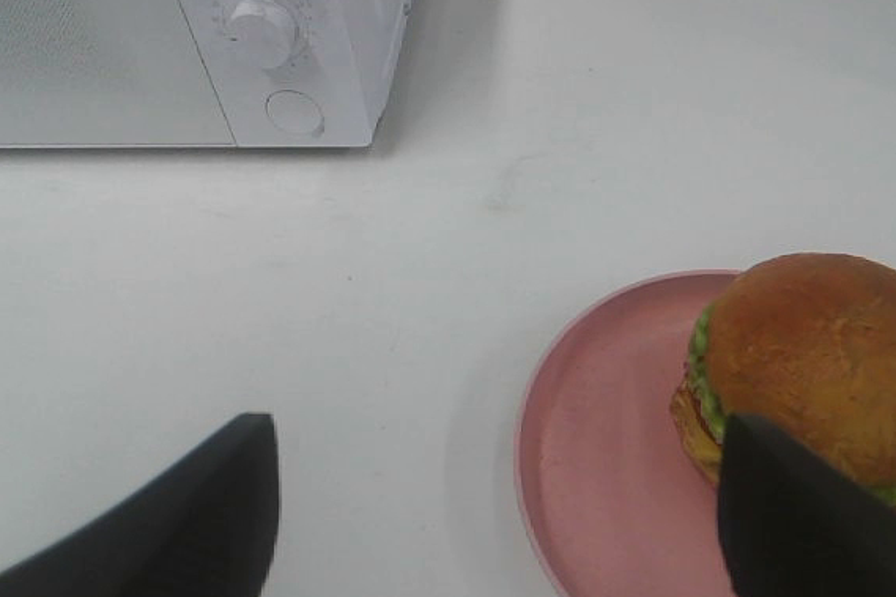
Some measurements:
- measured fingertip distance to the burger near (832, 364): 21.0 centimetres
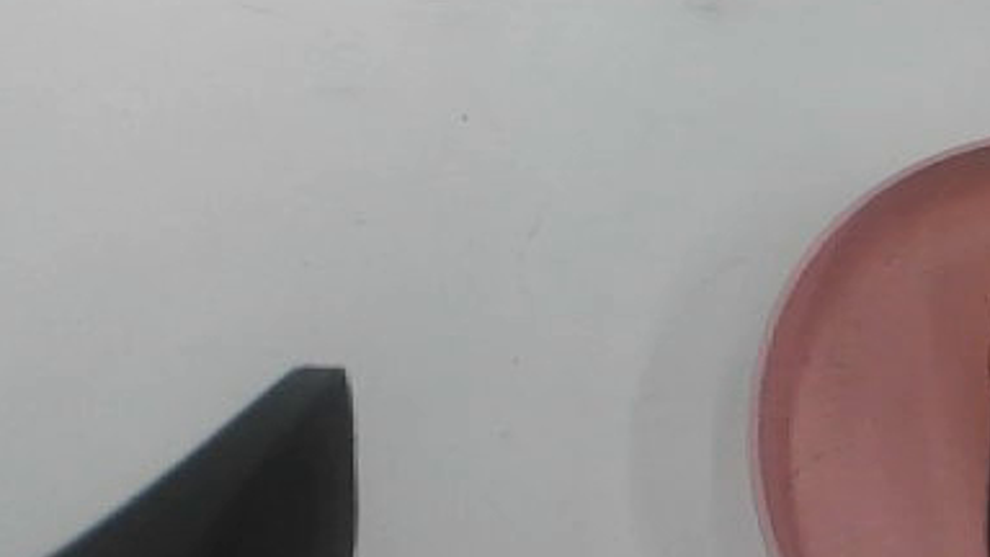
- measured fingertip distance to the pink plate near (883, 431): 26.9 centimetres
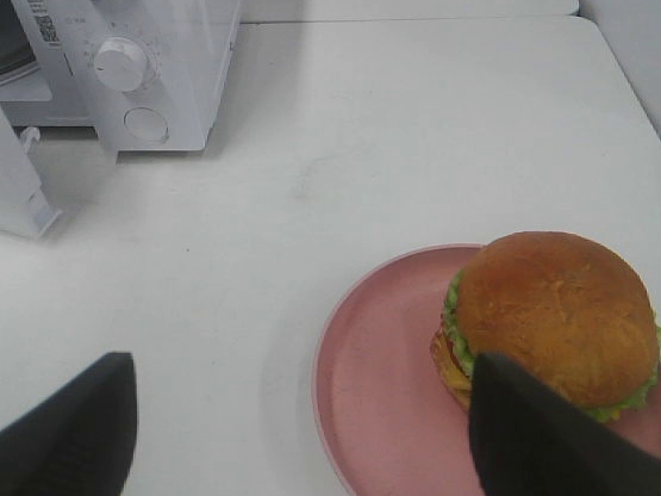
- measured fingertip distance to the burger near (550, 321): 20.8 centimetres
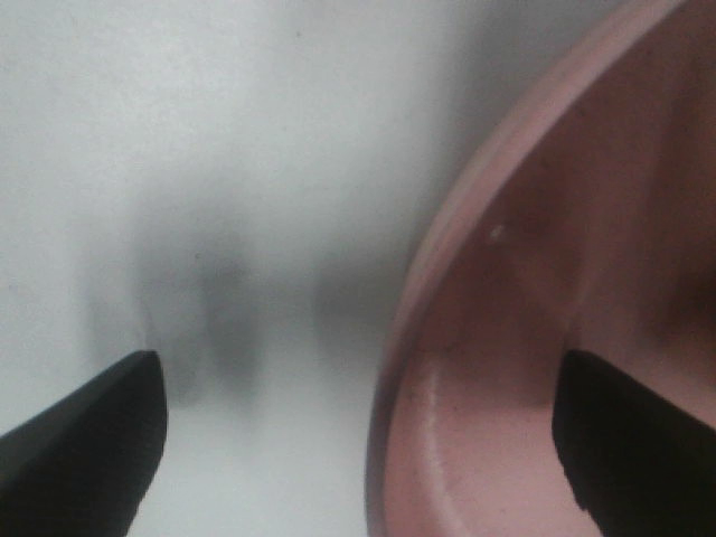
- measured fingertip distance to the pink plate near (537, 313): 4.1 centimetres
